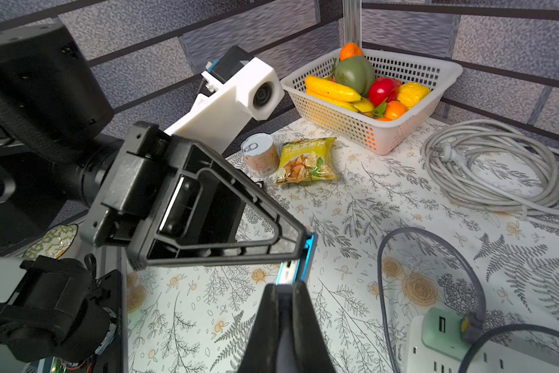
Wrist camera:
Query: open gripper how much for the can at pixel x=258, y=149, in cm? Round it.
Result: about 7cm
